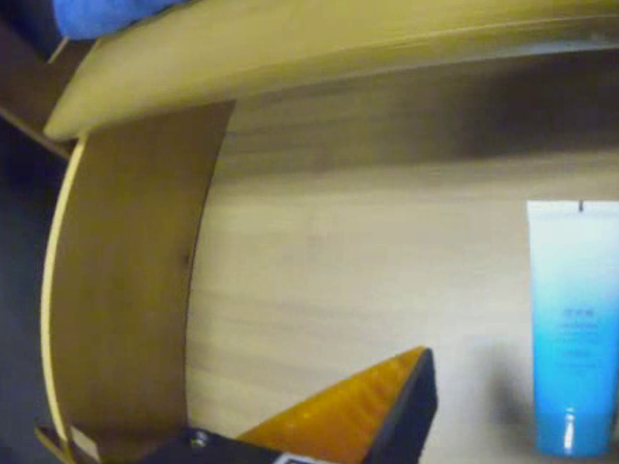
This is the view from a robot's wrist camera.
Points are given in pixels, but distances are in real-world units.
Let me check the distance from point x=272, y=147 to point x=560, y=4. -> 219 mm
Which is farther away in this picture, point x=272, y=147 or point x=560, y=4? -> Point x=272, y=147
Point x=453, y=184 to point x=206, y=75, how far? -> 141 mm
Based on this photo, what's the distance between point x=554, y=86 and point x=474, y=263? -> 121 mm
